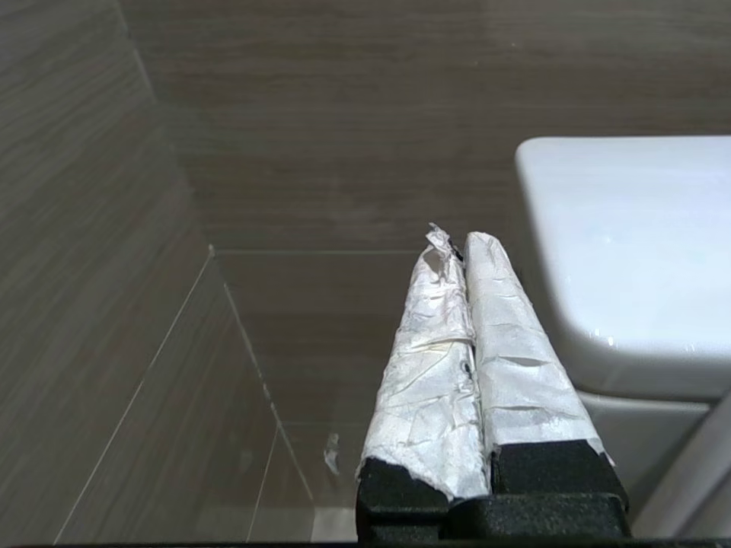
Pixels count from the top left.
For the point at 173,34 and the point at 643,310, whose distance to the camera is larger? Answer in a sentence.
Of the point at 173,34 and the point at 643,310, the one farther from the camera is the point at 173,34.
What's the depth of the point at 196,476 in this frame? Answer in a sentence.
From the lens, the point at 196,476 is about 50.7 centimetres away.
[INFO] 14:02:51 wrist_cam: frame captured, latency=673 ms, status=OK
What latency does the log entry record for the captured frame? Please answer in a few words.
673 ms
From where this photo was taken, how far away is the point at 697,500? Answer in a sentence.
The point at 697,500 has a depth from the camera of 15.4 centimetres.
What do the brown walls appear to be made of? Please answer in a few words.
Tiles with a streaked finish
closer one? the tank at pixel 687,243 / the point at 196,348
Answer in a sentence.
In the depth comparison of the tank at pixel 687,243 and the point at 196,348, the closer one is the tank at pixel 687,243.
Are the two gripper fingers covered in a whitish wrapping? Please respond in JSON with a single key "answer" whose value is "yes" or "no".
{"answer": "yes"}
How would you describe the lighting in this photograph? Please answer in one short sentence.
The lighting is rather dim, although the glossy white surface on the right appears bright.
